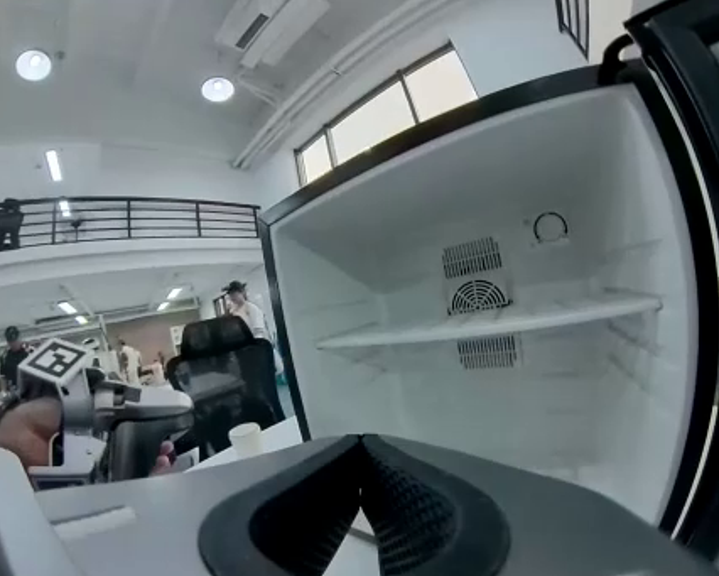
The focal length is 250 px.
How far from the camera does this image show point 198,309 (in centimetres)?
545.6

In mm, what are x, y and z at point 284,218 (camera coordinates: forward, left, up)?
(290, 87, 81)

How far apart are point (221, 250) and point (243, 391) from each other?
3969mm

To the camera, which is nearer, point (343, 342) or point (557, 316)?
point (557, 316)

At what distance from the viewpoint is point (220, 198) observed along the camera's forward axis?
435.9 centimetres

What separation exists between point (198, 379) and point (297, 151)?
4601 mm

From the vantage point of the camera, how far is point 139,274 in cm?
372.8

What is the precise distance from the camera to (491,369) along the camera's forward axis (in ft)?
1.17

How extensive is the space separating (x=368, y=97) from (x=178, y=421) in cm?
449.1

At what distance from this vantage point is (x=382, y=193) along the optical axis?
0.25m

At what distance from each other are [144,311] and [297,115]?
4933 millimetres

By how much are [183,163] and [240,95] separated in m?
1.54

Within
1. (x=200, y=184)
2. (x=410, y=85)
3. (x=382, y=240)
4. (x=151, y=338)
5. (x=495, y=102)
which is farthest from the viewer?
(x=151, y=338)

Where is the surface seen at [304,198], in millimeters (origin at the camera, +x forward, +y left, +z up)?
(268, 58, 97)

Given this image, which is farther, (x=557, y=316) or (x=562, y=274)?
(x=562, y=274)

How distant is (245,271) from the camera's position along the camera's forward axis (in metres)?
5.13

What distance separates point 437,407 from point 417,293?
20.4 centimetres

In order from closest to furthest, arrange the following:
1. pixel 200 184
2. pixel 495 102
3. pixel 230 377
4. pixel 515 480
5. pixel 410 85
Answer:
pixel 515 480
pixel 495 102
pixel 230 377
pixel 410 85
pixel 200 184

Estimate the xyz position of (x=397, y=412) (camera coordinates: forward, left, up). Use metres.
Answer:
(0.441, -0.071, -0.233)

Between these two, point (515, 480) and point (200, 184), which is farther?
point (200, 184)

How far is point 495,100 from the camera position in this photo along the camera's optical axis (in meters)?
0.16

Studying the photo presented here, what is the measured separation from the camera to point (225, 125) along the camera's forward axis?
13.885 ft

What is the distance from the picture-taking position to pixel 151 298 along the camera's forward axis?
4.69m
